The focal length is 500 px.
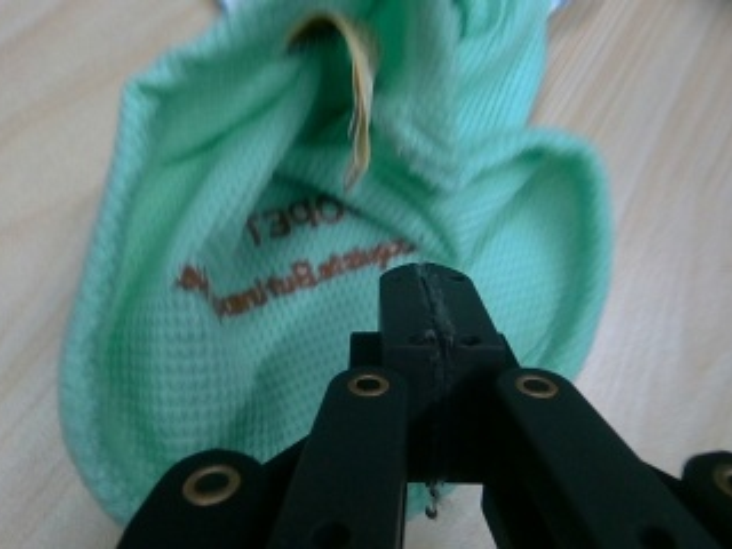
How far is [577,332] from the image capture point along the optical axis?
13.4 cm

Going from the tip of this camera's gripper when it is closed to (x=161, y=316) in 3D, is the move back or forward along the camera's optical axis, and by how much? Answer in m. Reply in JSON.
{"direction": "back", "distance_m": 0.026}

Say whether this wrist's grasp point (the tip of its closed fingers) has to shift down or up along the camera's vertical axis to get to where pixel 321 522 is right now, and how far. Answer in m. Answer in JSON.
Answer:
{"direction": "down", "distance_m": 0.017}

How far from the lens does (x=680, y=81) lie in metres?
0.177

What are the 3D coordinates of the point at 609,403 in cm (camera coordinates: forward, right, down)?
(13.3, 6.6, 3.5)

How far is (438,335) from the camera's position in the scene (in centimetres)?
7.3

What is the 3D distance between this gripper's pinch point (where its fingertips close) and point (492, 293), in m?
0.034

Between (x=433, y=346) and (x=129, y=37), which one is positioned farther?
(x=129, y=37)

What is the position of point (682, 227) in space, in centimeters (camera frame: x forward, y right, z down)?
(15.5, 10.1, -1.5)

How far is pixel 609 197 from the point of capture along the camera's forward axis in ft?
0.510

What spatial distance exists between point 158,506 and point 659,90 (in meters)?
0.198

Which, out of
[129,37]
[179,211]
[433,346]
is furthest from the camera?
[129,37]

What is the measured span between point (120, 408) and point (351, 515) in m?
0.051

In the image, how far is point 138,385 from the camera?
8.4 cm

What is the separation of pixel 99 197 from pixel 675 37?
20.8cm

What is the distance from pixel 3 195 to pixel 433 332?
0.125 metres

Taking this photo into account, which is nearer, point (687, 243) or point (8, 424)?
point (8, 424)

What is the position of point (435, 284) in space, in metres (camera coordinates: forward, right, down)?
(0.096, 0.014, 0.002)

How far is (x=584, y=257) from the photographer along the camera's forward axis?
0.140 m

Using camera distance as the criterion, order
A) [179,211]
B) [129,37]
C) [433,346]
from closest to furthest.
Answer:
[433,346], [179,211], [129,37]

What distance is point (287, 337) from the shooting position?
9.8 cm

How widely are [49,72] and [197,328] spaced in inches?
4.36

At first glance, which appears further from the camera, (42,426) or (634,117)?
(634,117)

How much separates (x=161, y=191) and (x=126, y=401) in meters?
0.040

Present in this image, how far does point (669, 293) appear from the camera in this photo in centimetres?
14.6

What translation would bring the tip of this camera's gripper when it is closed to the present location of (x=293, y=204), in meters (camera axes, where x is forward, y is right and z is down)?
(0.003, -0.029, -0.024)

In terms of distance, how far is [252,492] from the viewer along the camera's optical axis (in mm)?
57
